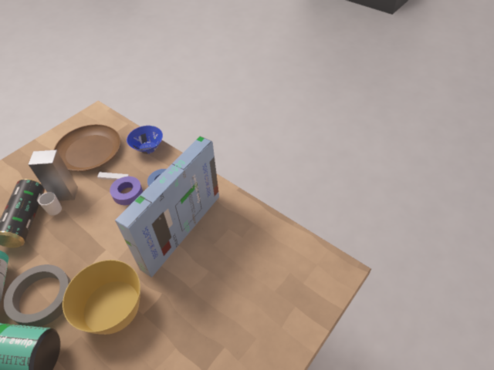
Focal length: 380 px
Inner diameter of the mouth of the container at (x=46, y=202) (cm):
3cm
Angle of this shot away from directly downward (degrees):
40 degrees
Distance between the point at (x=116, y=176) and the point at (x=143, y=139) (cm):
12cm
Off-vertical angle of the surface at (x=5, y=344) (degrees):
89 degrees
